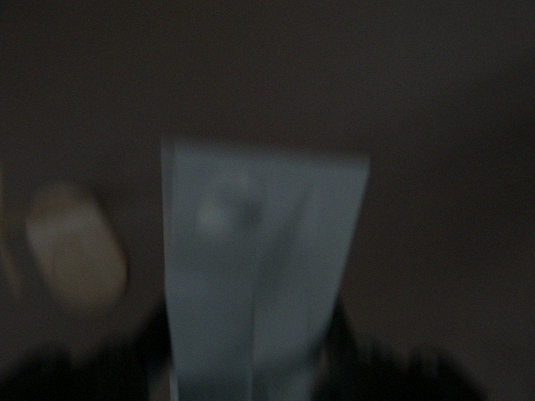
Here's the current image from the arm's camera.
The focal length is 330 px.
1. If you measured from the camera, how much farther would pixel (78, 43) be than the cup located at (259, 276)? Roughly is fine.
42 cm.
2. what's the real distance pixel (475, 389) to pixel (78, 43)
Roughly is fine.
65 cm.
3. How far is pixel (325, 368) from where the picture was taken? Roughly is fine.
26 cm.
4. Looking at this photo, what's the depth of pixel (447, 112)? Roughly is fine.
57 cm.
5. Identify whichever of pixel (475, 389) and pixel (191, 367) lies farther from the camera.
Pixel (191, 367).
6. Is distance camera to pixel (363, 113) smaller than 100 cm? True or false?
True.
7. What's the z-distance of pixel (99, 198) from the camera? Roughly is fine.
56 cm.
